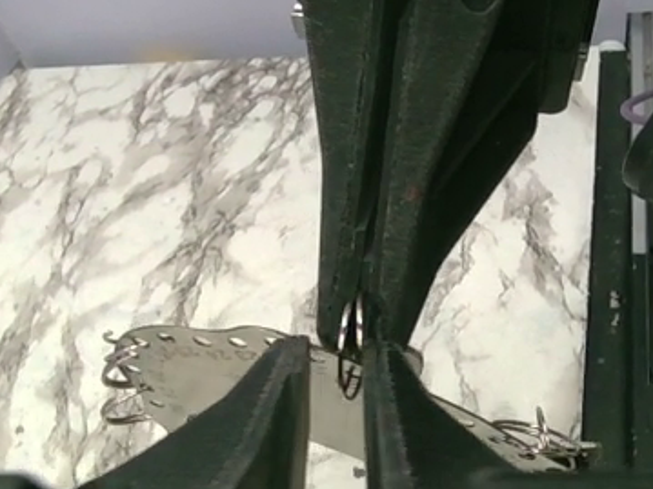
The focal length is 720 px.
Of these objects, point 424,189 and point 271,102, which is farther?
point 271,102

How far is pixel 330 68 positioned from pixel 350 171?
0.81 inches

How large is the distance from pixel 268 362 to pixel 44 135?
0.77 m

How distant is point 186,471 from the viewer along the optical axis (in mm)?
81

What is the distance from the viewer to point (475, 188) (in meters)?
0.17

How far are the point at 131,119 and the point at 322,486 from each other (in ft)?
1.60

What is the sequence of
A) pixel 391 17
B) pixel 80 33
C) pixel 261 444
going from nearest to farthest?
pixel 261 444
pixel 391 17
pixel 80 33

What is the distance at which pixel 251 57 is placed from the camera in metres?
0.86

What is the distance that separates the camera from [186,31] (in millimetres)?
851

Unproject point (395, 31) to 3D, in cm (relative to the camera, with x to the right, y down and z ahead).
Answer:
(1.3, -4.1, 13.9)

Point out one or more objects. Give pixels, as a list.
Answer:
- small metal ring (350, 368)

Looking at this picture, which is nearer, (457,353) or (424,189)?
(424,189)

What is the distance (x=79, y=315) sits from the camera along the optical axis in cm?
62.6

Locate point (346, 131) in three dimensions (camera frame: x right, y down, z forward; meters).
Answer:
(0.004, -0.022, 0.142)

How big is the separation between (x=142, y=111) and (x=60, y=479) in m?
0.42

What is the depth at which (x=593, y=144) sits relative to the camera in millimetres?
605

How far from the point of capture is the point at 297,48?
0.83 metres

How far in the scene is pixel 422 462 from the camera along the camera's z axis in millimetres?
82
